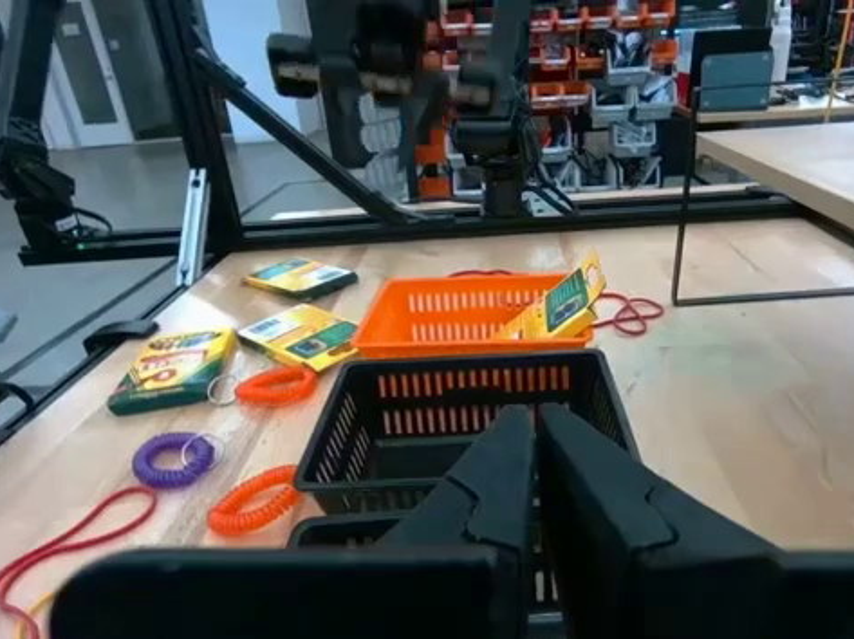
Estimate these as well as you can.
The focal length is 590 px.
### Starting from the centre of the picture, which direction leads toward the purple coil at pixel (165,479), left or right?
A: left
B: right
A

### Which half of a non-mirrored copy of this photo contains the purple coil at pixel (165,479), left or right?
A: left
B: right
A

